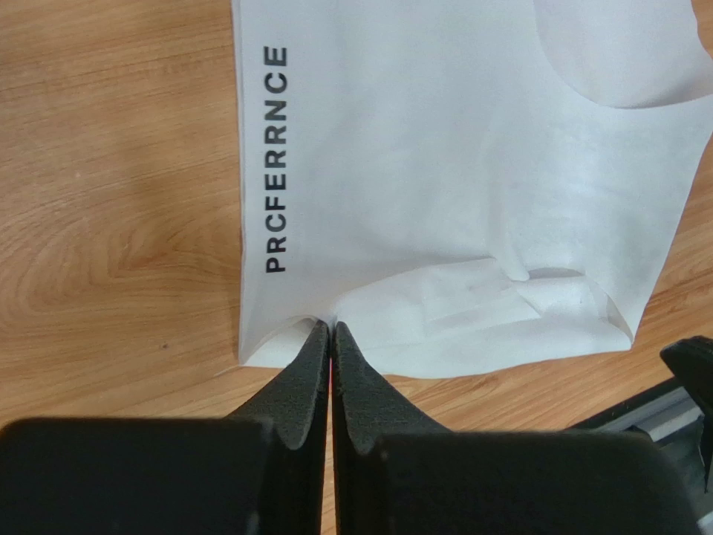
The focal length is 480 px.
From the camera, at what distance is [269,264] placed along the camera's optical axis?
0.602 feet

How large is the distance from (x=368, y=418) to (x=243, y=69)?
0.417ft

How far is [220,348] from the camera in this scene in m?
0.19

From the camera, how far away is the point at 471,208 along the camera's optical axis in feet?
0.68

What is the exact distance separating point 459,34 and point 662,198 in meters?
0.14

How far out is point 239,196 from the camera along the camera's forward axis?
17.1 centimetres

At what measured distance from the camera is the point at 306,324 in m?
0.20

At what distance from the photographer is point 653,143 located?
0.783ft

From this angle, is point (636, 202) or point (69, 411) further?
point (636, 202)

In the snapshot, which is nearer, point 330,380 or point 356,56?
point 330,380

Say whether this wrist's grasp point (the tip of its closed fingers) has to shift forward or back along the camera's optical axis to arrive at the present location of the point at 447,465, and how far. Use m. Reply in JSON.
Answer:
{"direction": "back", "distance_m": 0.117}

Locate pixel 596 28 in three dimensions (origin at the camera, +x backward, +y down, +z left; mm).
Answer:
(-209, -101, -101)

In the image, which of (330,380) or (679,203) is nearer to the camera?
(330,380)

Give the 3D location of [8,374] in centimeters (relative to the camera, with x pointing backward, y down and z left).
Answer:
(-15.9, 3.7, 12.0)

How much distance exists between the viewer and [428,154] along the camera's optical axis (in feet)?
0.64

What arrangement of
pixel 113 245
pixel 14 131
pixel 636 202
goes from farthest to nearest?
pixel 636 202, pixel 113 245, pixel 14 131

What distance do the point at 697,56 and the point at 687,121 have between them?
3.1cm

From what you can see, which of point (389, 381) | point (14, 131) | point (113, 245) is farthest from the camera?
point (389, 381)

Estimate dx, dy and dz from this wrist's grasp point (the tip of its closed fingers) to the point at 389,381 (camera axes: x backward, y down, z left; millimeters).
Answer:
(-77, 33, -23)

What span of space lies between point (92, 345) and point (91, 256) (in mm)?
33

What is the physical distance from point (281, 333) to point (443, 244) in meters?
0.08

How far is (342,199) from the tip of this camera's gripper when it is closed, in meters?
0.06

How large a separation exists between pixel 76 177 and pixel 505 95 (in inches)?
6.46

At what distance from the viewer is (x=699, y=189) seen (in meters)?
0.27

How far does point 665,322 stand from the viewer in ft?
0.97

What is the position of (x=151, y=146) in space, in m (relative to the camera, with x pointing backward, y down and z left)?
(-0.155, -0.040, 0.067)

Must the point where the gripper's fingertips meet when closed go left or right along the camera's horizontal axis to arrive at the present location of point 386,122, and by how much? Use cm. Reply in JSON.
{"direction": "right", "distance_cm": 1.9}
